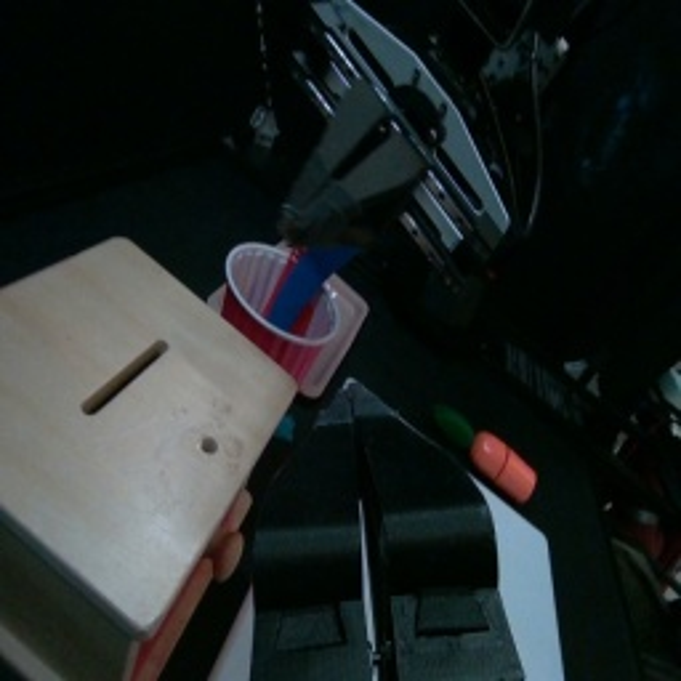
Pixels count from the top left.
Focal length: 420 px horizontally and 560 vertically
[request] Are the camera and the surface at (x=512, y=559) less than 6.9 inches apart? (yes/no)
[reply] yes
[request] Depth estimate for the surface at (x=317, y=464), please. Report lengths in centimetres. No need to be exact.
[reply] The surface at (x=317, y=464) sits about 9 centimetres away.
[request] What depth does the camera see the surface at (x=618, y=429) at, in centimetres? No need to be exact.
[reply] About 68 centimetres from the camera.
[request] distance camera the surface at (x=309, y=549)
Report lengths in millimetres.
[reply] Approximately 71 millimetres.
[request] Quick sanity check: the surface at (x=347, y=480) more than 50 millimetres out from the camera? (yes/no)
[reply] yes
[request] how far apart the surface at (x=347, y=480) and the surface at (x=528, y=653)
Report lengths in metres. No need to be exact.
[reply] My estimate is 0.04 metres.
